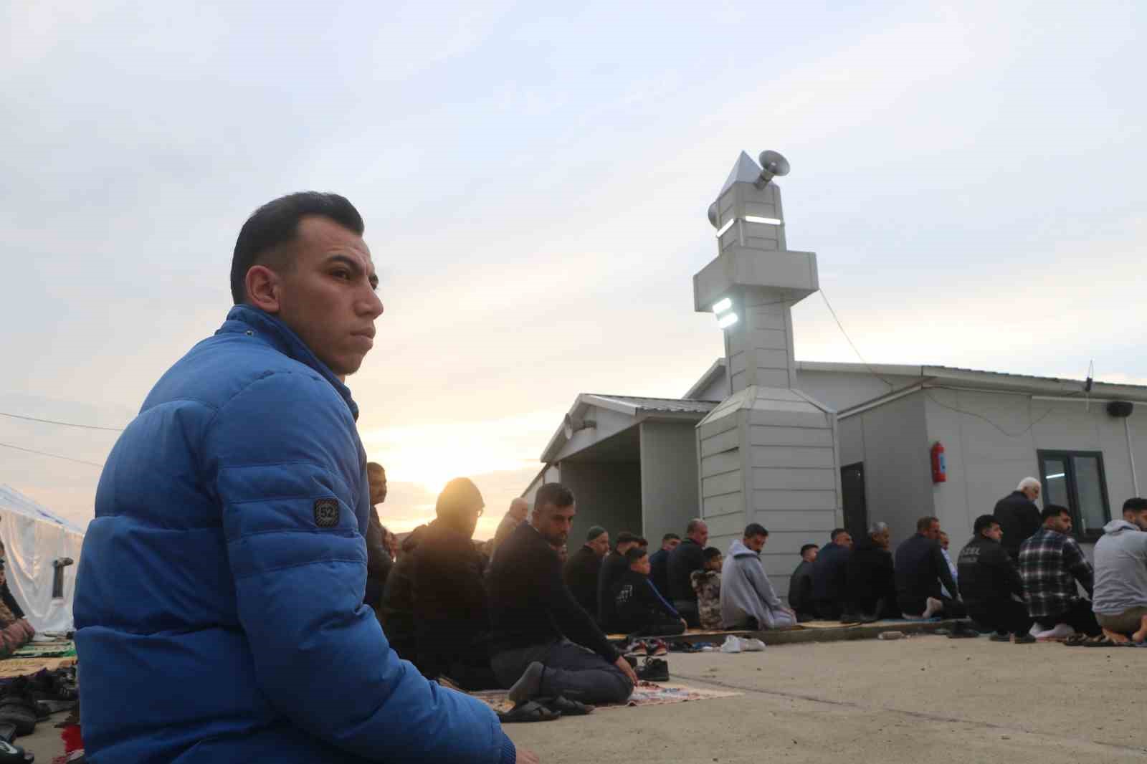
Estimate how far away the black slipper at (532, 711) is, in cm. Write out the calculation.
Edge pixels: (497, 715), (557, 711)
Physical span parallel to the image plane ≈ 35.2 cm
Apparent span = √((557 − 497)² + (715 − 711)²) = 60 px
Focal length ≈ 890 px
Distance = focal length × physical span / apparent span = 890 × 35.2 / 60 = 522.1 cm
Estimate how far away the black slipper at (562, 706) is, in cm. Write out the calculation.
Edge pixels: (543, 705), (591, 706)
Physical span parallel to the image plane ≈ 29.5 cm
Apparent span = √((591 − 543)² + (706 − 705)²) = 48 px
Distance = focal length × physical span / apparent span = 890 × 29.5 / 48 = 547.0 cm
